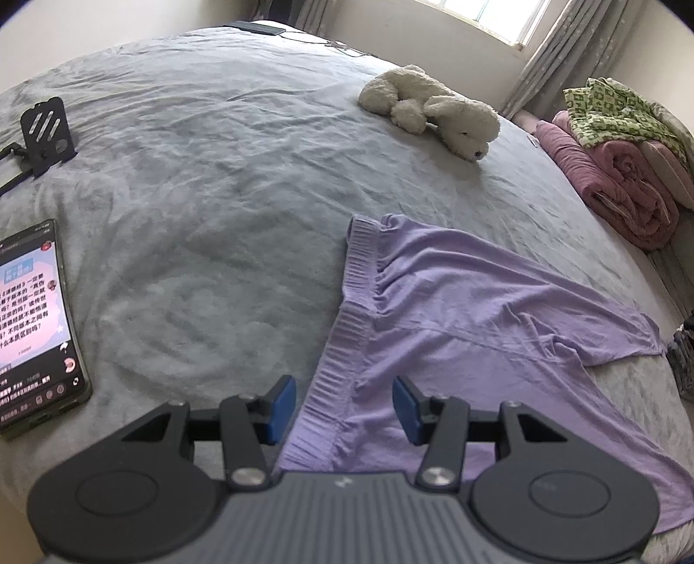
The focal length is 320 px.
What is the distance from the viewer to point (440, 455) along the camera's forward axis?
0.068 meters

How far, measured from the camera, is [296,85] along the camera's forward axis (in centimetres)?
51.9

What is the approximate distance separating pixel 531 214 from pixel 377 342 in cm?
46.2

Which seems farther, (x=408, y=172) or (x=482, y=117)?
(x=482, y=117)

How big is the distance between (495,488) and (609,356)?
15.92 inches

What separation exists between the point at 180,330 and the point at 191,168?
0.586ft

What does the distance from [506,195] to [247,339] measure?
511 mm

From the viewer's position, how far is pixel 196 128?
1.050 feet

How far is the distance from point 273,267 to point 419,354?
0.119 metres

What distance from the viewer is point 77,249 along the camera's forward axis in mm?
178

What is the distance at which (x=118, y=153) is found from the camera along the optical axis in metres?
0.256

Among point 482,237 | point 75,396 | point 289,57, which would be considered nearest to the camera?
point 75,396

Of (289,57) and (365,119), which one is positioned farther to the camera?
(289,57)

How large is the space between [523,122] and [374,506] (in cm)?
239.7

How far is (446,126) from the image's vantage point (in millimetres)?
518

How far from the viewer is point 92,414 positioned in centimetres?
12.7

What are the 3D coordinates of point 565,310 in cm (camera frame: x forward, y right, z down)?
(33.1, 27.4, 0.6)

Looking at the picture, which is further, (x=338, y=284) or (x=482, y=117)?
(x=482, y=117)

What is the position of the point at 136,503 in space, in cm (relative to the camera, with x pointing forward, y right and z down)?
(4.5, -4.0, 3.8)

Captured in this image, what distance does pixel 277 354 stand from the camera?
0.191 meters

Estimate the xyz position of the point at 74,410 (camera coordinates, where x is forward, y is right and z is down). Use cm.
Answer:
(12.4, -14.5, 5.6)

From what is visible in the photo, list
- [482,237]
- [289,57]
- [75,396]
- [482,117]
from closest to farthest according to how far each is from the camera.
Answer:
[75,396] → [482,237] → [482,117] → [289,57]

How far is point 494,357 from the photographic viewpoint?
0.239 m
